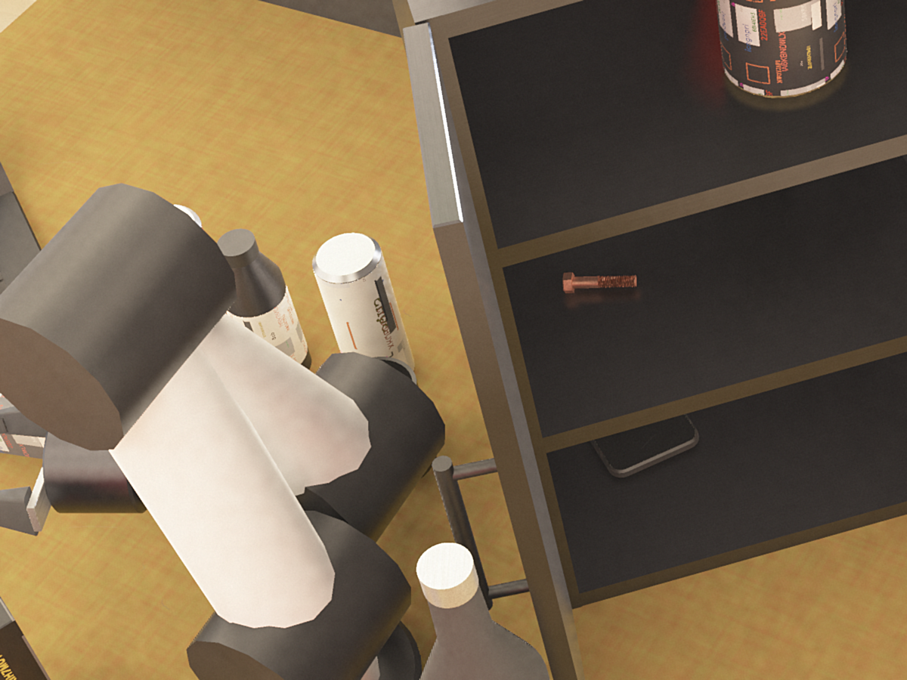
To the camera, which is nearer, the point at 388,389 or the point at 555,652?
the point at 555,652

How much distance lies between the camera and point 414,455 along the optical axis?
1318 millimetres

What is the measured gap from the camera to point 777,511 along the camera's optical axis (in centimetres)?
135.9

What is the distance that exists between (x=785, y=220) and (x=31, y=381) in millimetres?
532

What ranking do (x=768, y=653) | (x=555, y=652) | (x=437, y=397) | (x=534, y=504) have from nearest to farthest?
1. (x=534, y=504)
2. (x=555, y=652)
3. (x=768, y=653)
4. (x=437, y=397)

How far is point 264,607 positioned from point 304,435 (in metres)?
0.110

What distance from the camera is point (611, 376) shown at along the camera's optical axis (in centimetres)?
125.0

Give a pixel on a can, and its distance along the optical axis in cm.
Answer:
(360,298), 144.8 cm

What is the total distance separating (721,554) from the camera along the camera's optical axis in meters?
1.344

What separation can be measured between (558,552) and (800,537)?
178 mm

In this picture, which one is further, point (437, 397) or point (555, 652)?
point (437, 397)

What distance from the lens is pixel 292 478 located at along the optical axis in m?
1.248

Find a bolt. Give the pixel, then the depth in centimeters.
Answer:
[595, 282], 129.9 centimeters

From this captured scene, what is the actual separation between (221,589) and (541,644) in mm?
258

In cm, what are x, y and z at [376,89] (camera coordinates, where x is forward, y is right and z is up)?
(179.9, -7.2, 23.3)

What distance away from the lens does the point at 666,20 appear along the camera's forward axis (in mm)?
1222

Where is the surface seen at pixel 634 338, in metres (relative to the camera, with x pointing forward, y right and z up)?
(1.269, 0.119, 0.001)

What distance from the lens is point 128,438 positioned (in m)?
1.106

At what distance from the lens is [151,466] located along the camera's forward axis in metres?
1.119
